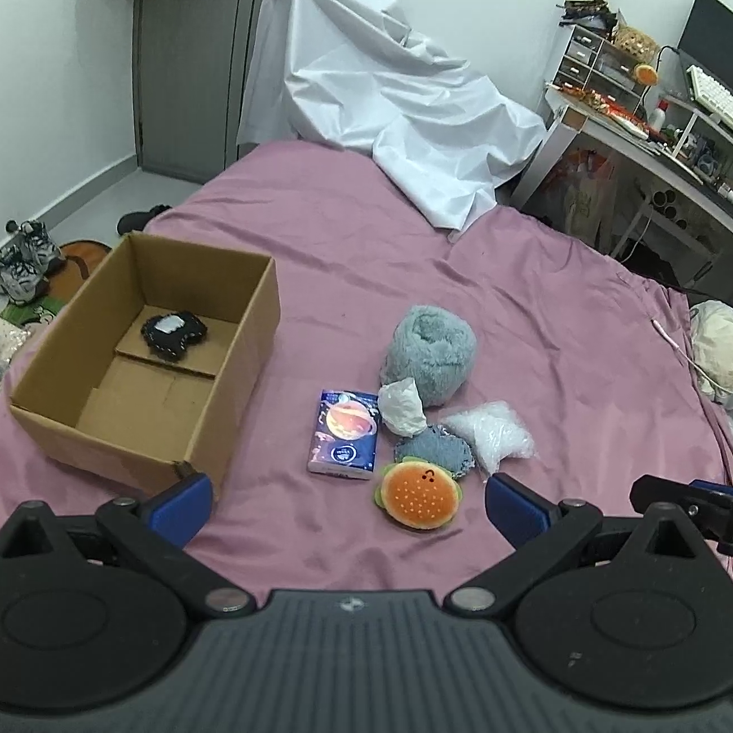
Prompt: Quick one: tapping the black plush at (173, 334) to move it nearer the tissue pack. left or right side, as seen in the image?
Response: Left

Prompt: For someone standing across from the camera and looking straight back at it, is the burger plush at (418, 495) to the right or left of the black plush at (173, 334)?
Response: Left

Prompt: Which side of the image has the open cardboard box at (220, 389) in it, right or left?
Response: Left

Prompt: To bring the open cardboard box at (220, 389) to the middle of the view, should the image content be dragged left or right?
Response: Right

